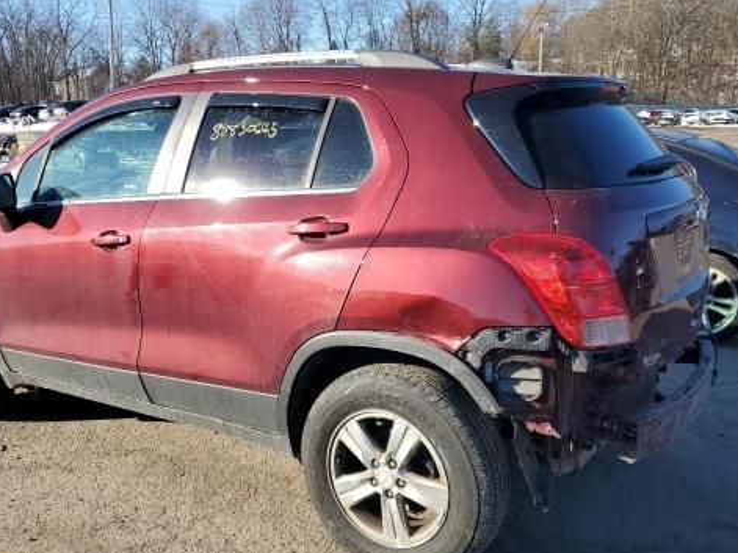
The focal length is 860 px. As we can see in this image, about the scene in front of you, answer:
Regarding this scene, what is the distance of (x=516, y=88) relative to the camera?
3.27m

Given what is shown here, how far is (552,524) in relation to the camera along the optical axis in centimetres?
367

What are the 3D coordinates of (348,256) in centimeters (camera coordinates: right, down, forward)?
(-8, -8, 319)

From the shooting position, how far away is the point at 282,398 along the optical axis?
3453 millimetres

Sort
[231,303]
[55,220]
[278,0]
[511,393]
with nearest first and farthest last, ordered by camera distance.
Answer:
[511,393] < [231,303] < [55,220] < [278,0]

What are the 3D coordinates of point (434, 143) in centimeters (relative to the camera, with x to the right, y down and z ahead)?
(24, -49, 319)

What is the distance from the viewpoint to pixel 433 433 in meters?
3.04

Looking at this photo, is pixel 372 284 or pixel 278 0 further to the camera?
pixel 278 0

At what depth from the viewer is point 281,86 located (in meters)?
3.60

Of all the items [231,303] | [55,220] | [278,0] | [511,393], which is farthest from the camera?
[278,0]

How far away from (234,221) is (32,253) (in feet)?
4.45

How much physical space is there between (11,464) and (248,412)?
4.92ft

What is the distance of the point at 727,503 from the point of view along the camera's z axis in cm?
385

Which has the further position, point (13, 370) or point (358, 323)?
point (13, 370)

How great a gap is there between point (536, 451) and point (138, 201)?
207 centimetres

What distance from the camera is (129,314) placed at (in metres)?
3.88

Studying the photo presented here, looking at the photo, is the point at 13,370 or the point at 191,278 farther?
the point at 13,370

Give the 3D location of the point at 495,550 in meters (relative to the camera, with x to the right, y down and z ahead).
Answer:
(0.51, 1.11, 3.44)

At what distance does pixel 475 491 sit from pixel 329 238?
1.07m

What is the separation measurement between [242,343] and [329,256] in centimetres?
60

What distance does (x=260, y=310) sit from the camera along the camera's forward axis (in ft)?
11.3

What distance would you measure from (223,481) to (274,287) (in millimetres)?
1224

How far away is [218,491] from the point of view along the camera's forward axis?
3966 millimetres
